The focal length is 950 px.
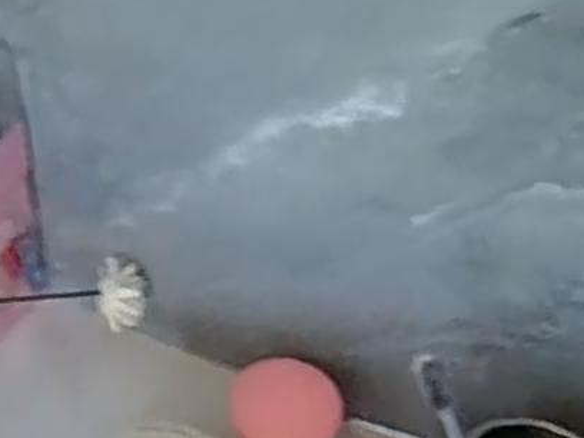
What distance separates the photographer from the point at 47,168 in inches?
21.43

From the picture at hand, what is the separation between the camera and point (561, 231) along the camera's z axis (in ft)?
1.429

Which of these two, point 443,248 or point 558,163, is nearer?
point 558,163

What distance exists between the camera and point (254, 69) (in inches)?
17.50

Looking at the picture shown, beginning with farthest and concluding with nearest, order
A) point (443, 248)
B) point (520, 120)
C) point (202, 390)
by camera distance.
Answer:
point (202, 390) → point (443, 248) → point (520, 120)

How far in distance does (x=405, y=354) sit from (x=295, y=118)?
0.145m

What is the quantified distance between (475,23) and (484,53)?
0.014m

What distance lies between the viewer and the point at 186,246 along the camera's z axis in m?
0.540

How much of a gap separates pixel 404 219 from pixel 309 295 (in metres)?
0.083

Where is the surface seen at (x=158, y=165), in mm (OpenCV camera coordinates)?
(-72, -29, 512)

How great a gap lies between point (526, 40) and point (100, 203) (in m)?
0.263

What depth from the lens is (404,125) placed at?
1.418 ft

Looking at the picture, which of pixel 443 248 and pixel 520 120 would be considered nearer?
pixel 520 120

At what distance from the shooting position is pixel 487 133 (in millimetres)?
421

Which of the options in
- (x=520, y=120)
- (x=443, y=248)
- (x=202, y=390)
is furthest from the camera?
(x=202, y=390)

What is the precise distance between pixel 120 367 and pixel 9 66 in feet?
0.630

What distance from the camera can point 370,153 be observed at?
448 millimetres

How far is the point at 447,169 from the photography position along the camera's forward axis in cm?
43.9

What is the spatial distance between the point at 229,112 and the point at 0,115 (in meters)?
0.150

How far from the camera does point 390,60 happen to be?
416 millimetres

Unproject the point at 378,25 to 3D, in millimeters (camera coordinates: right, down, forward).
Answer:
(34, -80, 407)

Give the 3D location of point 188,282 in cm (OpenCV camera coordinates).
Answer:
(-6.1, 3.7, 55.4)
